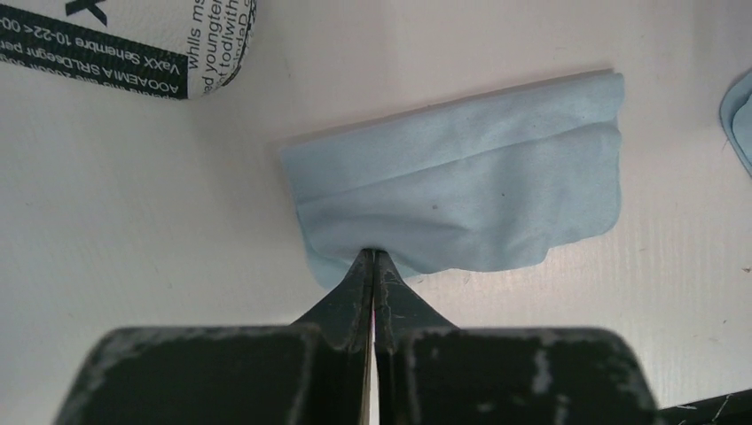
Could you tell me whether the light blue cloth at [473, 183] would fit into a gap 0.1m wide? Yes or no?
Yes.
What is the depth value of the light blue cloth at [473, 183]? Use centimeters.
15.3
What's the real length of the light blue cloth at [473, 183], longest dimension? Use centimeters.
13.3
